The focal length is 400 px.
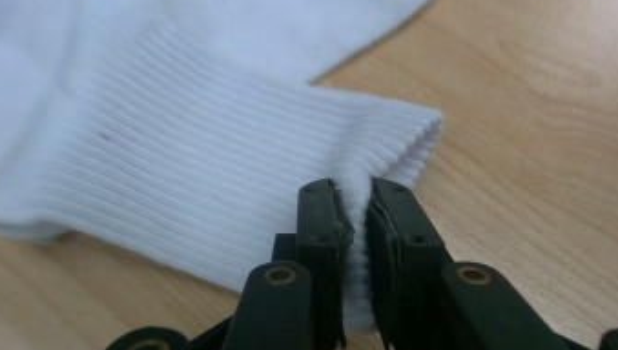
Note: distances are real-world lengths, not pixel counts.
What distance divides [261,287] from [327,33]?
0.383 feet

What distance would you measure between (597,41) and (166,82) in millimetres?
157

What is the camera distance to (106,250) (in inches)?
4.50

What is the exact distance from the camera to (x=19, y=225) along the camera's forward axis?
113 mm

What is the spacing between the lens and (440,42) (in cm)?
15.0

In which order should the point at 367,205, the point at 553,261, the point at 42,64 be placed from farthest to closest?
the point at 42,64
the point at 553,261
the point at 367,205

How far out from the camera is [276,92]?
132 millimetres

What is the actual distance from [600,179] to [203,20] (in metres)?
0.151

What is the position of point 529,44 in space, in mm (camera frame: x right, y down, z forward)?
(82, -49, 147)

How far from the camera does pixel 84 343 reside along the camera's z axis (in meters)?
0.118

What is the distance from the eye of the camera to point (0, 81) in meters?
0.152

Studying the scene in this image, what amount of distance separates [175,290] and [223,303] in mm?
13

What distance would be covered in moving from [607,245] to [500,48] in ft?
0.254

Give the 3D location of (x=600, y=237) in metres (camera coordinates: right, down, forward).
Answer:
(0.090, 0.019, 0.119)

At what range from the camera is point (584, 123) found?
0.438 ft

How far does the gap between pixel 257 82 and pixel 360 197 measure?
6.0cm

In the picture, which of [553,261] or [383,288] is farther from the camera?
[553,261]

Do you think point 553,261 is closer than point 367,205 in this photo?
No

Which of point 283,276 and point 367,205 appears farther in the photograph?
point 367,205

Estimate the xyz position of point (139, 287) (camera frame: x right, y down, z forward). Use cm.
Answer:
(-4.7, 3.1, 11.1)

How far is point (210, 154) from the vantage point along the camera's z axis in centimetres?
12.3

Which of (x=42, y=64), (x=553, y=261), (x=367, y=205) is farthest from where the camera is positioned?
(x=42, y=64)

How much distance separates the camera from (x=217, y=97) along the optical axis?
5.31 inches
